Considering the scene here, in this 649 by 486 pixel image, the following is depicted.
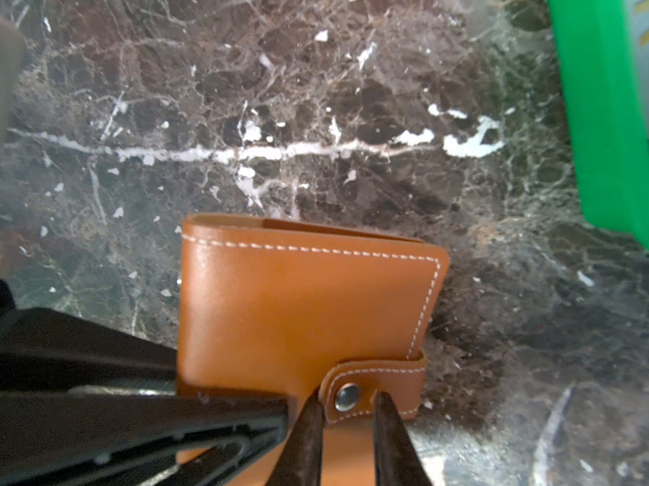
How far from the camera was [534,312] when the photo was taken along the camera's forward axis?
0.309 feet

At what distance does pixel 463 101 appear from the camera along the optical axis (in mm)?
103

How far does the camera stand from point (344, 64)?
0.396ft

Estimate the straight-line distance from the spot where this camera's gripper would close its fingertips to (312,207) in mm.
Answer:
78

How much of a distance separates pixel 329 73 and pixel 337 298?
0.097 m

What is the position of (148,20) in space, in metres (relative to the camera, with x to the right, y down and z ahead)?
(-0.095, -0.114, 0.161)

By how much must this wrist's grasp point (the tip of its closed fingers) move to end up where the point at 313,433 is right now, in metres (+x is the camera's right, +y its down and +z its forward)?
(-0.010, -0.006, -0.021)

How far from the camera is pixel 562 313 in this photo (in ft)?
0.298

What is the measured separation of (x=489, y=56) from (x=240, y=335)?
0.126 m

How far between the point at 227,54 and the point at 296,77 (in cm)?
4.1

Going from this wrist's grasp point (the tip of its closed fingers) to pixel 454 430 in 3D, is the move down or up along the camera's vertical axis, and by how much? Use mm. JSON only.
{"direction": "down", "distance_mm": 18}

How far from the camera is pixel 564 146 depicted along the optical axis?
0.299ft

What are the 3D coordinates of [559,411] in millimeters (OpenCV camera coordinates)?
(86, 58, 91)

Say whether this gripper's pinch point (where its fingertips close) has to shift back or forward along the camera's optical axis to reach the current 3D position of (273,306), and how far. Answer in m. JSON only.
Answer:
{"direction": "back", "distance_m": 0.017}

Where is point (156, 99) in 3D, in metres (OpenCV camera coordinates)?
(-0.091, -0.073, 0.160)

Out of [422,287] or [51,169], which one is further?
[51,169]

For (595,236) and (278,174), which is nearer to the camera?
(595,236)

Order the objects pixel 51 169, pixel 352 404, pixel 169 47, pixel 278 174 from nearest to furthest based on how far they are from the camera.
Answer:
pixel 352 404
pixel 278 174
pixel 169 47
pixel 51 169

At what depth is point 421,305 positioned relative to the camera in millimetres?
85

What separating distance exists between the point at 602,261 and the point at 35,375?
0.175 m

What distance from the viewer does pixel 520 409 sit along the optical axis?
0.096 meters

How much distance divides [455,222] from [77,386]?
0.132m

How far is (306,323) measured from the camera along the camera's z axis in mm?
78

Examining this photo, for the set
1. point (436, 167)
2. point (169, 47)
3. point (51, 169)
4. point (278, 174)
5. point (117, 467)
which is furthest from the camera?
point (51, 169)

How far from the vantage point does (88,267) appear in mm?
182

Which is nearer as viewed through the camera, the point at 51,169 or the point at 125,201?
the point at 125,201

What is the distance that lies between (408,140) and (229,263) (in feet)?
0.274
